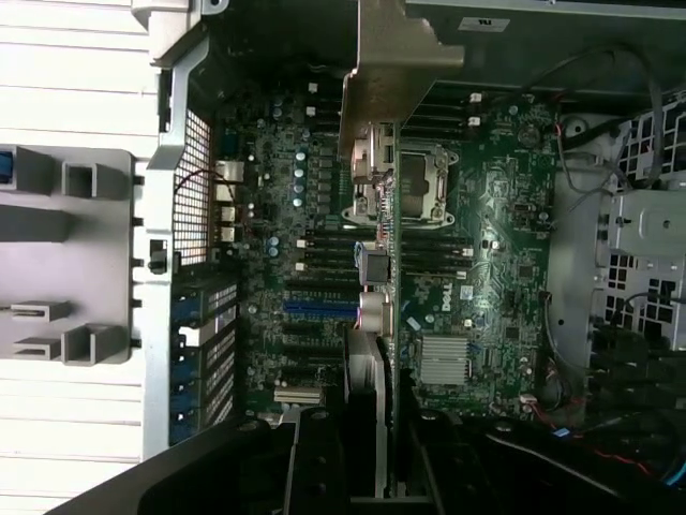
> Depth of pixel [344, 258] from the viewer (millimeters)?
387 millimeters or so.
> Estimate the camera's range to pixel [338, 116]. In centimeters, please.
The depth is 37.7 centimeters.
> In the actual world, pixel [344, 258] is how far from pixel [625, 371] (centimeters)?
24.3 centimeters
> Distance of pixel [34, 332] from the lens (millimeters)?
It's about 406 millimeters away.
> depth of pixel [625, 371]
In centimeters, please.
32.3 centimeters.
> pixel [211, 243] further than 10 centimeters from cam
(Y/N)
Y.
